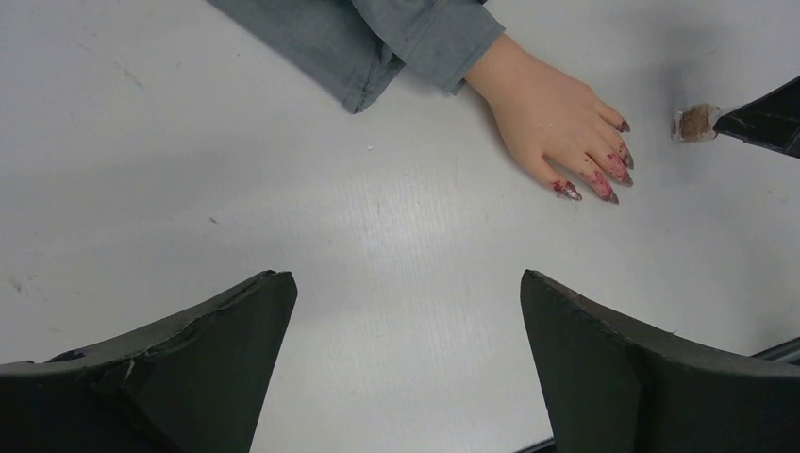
L/R of the grey shirt sleeve at (351, 41) w.r.t. gripper ... left
approach-axis distance from the fingertips to the grey shirt sleeve at (351, 41) (centimeters) ... 24.3
